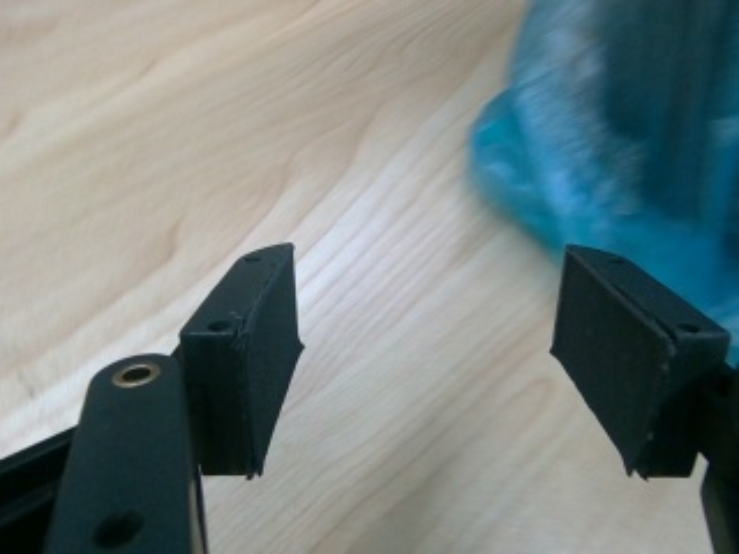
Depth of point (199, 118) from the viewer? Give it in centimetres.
Somewhere near 22.4 centimetres.
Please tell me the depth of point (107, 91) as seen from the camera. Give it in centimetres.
The depth is 23.3 centimetres.
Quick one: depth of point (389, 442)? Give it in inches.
Its depth is about 5.8 inches.
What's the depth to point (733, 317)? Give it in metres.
That's 0.163 metres.
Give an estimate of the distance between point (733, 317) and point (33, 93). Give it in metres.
Somewhere around 0.298 metres.
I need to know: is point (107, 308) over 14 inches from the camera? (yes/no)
No
